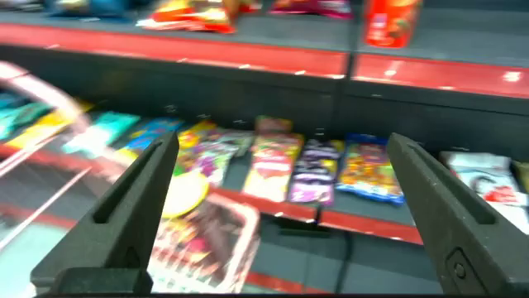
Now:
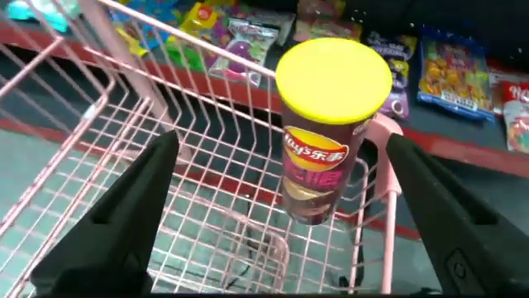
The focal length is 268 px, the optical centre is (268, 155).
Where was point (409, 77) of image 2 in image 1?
[337, 171]
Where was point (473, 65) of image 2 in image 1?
[386, 159]
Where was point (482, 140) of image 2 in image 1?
[393, 218]
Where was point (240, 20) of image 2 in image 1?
[214, 139]
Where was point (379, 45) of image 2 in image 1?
[314, 149]
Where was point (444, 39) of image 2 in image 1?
[366, 141]
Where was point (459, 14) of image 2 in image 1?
[370, 123]
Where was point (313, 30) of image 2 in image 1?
[265, 142]
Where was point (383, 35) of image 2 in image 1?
[320, 140]
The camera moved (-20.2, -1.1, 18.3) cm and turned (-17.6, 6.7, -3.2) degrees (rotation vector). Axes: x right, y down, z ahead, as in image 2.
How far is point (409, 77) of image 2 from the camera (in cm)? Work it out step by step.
Same point in image 1: (337, 171)
Lens distortion: small
With the camera's turn undone = (337, 171) rotated by (17.6, -6.7, 3.2) degrees = (307, 91)
Disparity in x = 307 - 409 = -102 px
Pixels from centre = 307 - 268 = 39 px
Depth = (focal length * move right - pixels from centre * move ahead) / disparity = (268 * (-20.2) - 39 * 18.3) / (-102) = (-5413.6 - 713.7) / (-102) = -6127.3 / (-102) = 60.1 cm
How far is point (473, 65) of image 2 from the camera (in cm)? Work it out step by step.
Same point in image 1: (386, 159)
Lens distortion: small
With the camera's turn undone = (386, 159) rotated by (17.6, -6.7, 3.2) degrees = (356, 82)
Disparity in x = 356 - 473 = -117 px
Pixels from centre = 356 - 268 = 88 px
Depth = (focal length * move right - pixels from centre * move ahead) / disparity = (268 * (-20.2) - 88 * 18.3) / (-117) = (-5413.6 - 1610.4) / (-117) = -7024 / (-117) = 60.0 cm
